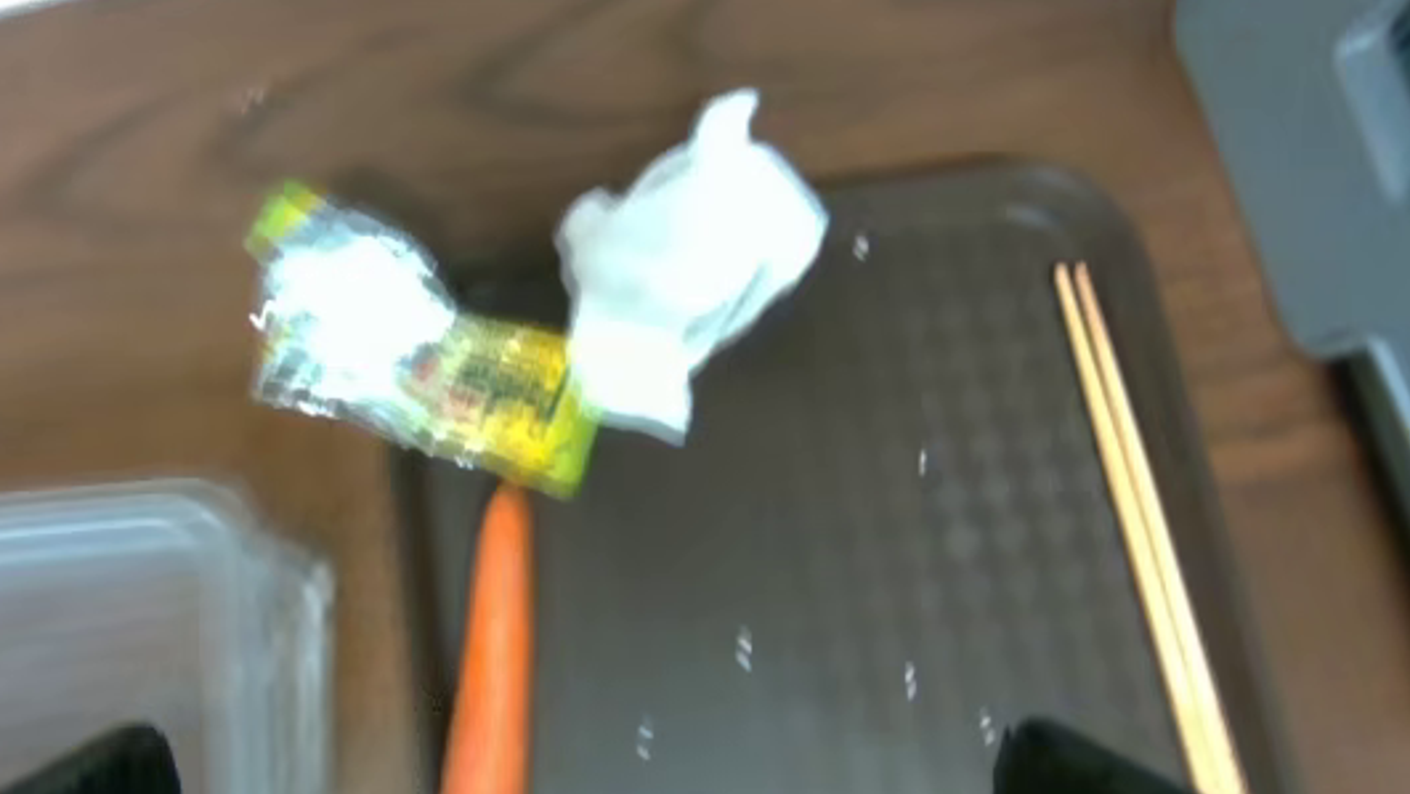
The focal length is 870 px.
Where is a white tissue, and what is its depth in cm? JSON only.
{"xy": [683, 250], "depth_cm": 32.6}
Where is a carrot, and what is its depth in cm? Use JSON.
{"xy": [484, 782], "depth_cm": 28.9}
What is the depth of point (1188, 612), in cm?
31.2
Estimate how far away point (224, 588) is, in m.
0.24
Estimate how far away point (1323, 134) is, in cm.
30.4
